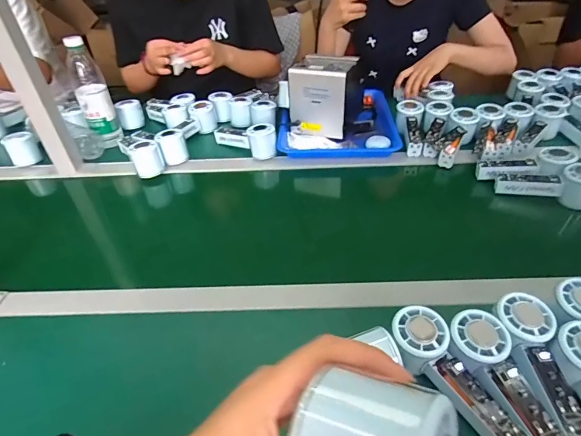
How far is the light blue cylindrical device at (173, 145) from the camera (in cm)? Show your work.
Opposite edges: (166, 129), (182, 163)
Real span ≈ 8.0 cm
Apparent span = sqrt((182 - 166)^2 + (163 - 129)^2) = 38 px
Focal length ≈ 370 px
Depth = focal length * real span / apparent span = 370 * 8.0 / 38 = 77.9 cm
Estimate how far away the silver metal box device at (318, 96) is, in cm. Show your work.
Opposite edges: (326, 55), (326, 137)
Real span ≈ 18.1 cm
Apparent span = 137 - 55 = 82 px
Depth = focal length * real span / apparent span = 370 * 18.1 / 82 = 81.7 cm
